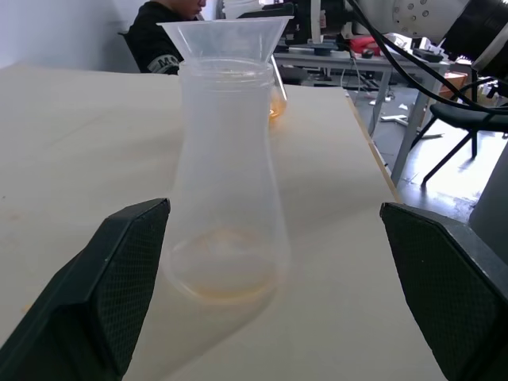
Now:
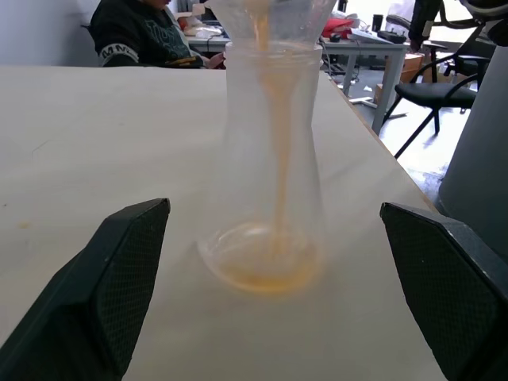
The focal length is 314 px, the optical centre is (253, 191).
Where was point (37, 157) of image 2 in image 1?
[47, 155]
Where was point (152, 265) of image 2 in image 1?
on the gripper
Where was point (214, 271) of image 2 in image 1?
[171, 280]
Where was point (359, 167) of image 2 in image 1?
[353, 188]
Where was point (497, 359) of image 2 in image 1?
on the gripper
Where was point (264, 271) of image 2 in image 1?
[219, 285]
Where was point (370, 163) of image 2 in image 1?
[364, 185]
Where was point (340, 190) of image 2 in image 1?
[325, 211]
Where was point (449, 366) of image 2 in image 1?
on the gripper
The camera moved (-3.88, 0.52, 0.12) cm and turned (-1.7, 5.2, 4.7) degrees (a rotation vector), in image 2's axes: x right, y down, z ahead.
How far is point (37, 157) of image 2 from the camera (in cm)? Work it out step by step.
In image 1: (47, 155)
Lens distortion: small
Without the rotation = (47, 155) rotated by (1.7, -5.2, -4.7) degrees = (0, 162)
Parallax in x = 0 - 37 = -37 px
Pixels from centre = 0 - 253 = -253 px
Depth = (focal length * move right - pixels from centre * move ahead) / parallax = (314 * (-3.88) - (-253) * 0.12) / (-37) = (-1218.32 - (-30.36)) / (-37) = -1187.96 / (-37) = 32.1 cm
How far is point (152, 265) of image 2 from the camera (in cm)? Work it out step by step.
In image 1: it moves with the camera, so can't triangulate
Depth by eye: about 8.4 cm
